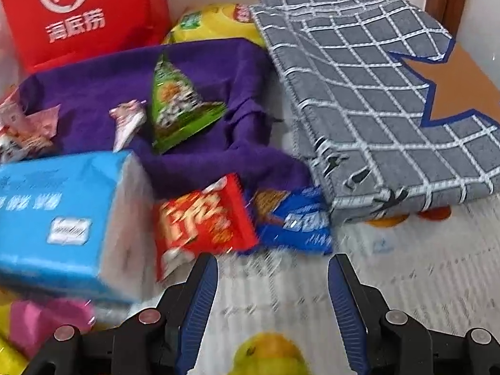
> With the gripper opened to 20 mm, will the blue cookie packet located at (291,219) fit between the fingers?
No.
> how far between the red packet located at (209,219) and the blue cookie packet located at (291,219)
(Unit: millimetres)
51
